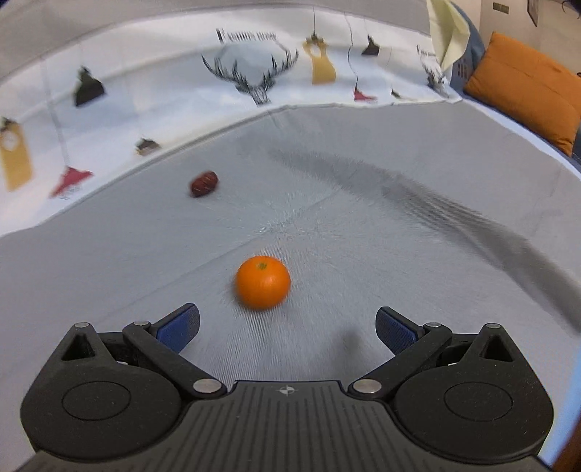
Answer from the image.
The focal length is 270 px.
> In this image, which is closer: the orange at pixel <262, 287> or the counter at pixel <399, 236>?
1. the counter
2. the orange
2
> In this image, which is closer: the surface at <333, 329> or the surface at <512, 185>?
1. the surface at <333, 329>
2. the surface at <512, 185>
1
> In this image, which is closer: the surface at <146, 182> or the surface at <395, 227>?
1. the surface at <146, 182>
2. the surface at <395, 227>
2
> In this image, which is closer: the surface at <366, 332> or the surface at <301, 259>?
1. the surface at <366, 332>
2. the surface at <301, 259>
1
> Range to the surface at <350, 278>?
1. 0.20 metres
2. 0.11 metres
1
> Find the real distance, not the image one, between the surface at <146, 182> and the counter at pixel <399, 236>.
1. 0.29 metres
2. 0.48 metres
1
